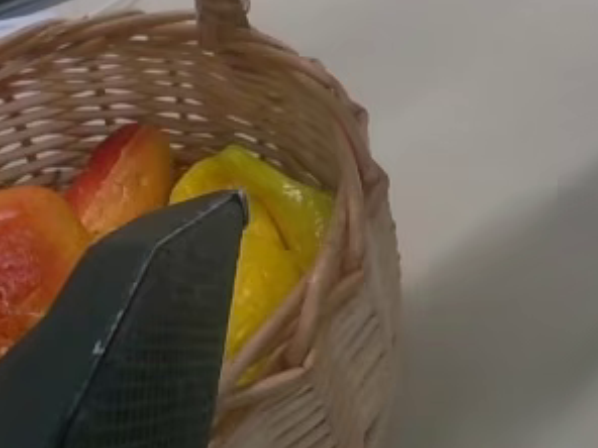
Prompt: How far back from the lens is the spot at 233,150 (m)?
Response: About 0.324 meters

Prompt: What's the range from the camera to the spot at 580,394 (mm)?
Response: About 287 millimeters

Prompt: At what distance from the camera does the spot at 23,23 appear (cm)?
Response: About 56.4 centimeters

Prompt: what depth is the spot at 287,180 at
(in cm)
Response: About 31.4 centimeters

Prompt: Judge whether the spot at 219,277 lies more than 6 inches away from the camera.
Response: No

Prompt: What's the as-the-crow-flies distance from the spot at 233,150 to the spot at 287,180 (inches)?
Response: About 1.1 inches

